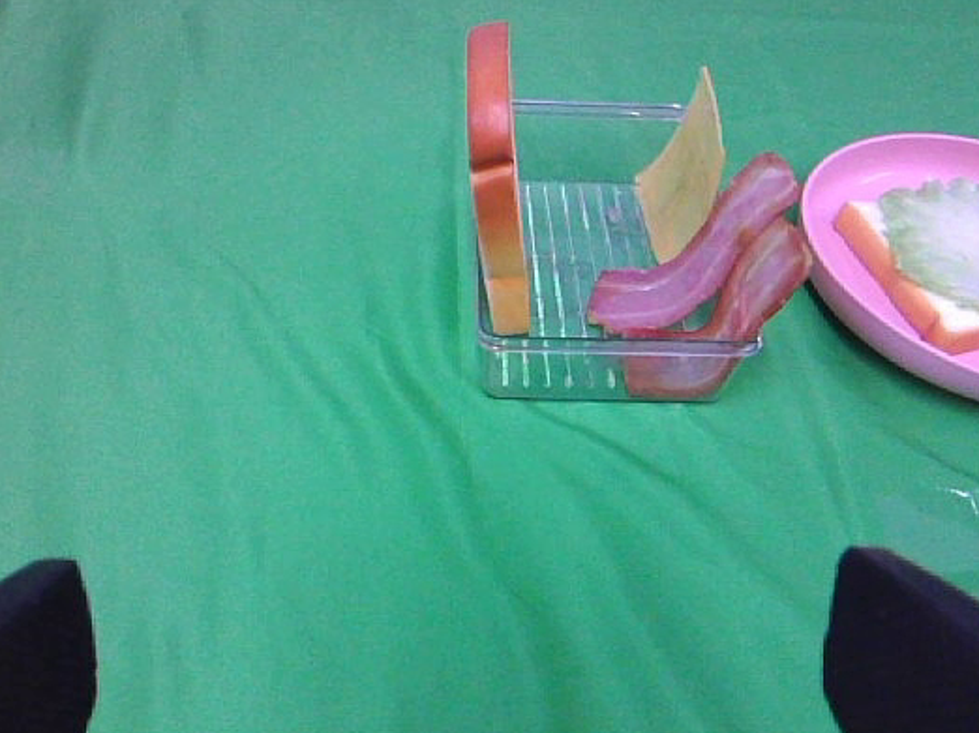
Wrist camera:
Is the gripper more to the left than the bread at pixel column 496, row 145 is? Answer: Yes.
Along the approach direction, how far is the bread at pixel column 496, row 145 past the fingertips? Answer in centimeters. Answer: Roughly 31.8 cm.
